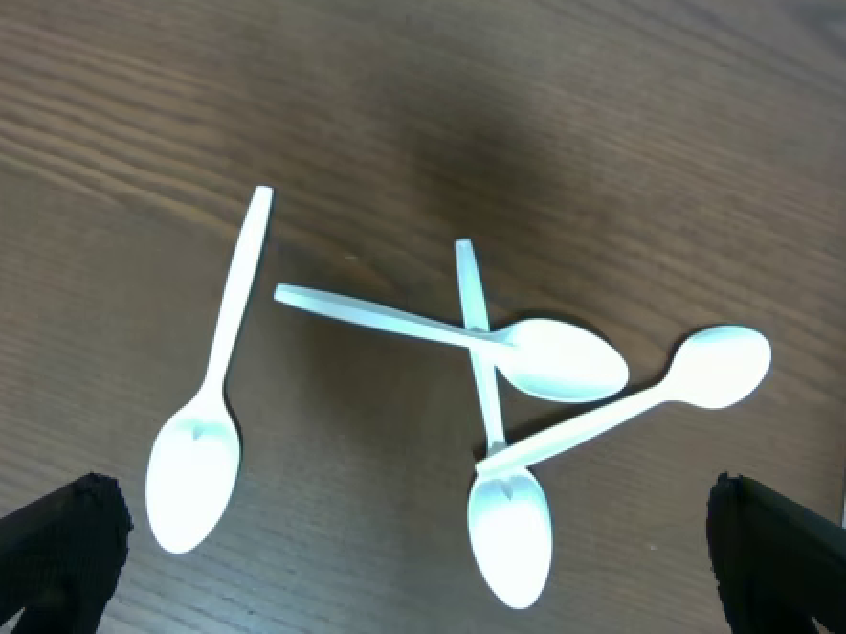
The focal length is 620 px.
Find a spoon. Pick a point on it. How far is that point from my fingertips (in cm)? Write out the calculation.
Where the fingertips would meet: pixel (404, 510), depth ≈ 9.5 cm
Spoon: pixel (196, 452), depth ≈ 26.4 cm
Ahead = object depth - fingertip depth = 26.4 - 9.5 = 16.9 cm
Right of the fingertips ≈ -9.0 cm
Down from the fingertips ≈ 3.5 cm
Straight-line distance = √(ahead² + right² + down²) = √(16.9² + (-9.0)² + 3.5²) = 19.5 cm
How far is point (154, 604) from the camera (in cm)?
25.4
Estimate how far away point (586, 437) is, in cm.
29.0
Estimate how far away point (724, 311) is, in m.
0.32
